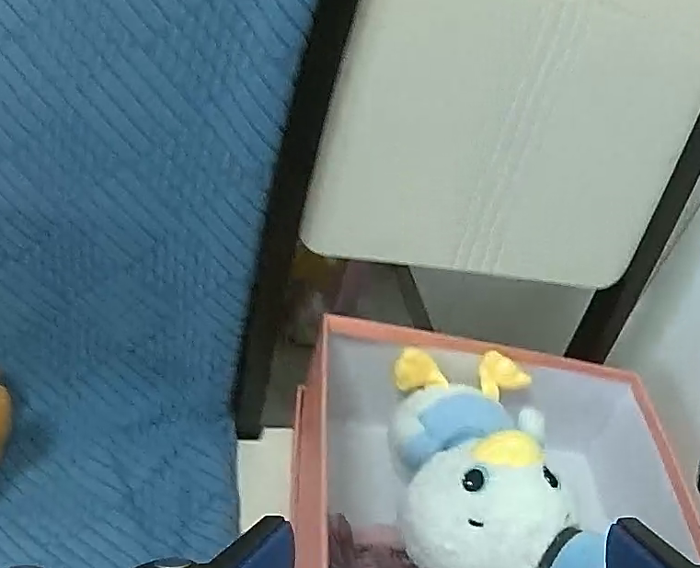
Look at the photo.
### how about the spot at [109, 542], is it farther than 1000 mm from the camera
no

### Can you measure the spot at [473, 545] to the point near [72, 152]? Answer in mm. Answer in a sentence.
As the crow flies, the spot at [473, 545] to the point near [72, 152] is 395 mm.

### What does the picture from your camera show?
It shows a white plush toy with yellow and light blue parts lying in an open box, next to a surface covered in quilted blue fabric.

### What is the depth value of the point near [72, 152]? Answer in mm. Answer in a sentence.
Seen from the camera, the point near [72, 152] lies at a depth of 471 mm.

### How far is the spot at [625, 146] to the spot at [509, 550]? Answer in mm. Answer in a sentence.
As the crow flies, the spot at [625, 146] to the spot at [509, 550] is 348 mm.

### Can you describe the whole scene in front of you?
On the left is a surface covered in textured blue fabric with a dark edge, and a white panel with rounded corners is at the top right. Below the panel is an open box with a pinkish-orange rim and pale inside walls, holding a white plush toy with yellow and light blue parts and something fuzzy and brownish-pink. Dark gripper tips can be seen along the bottom edge.

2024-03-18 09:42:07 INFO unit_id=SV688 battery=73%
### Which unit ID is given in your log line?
The unit ID is SV688.

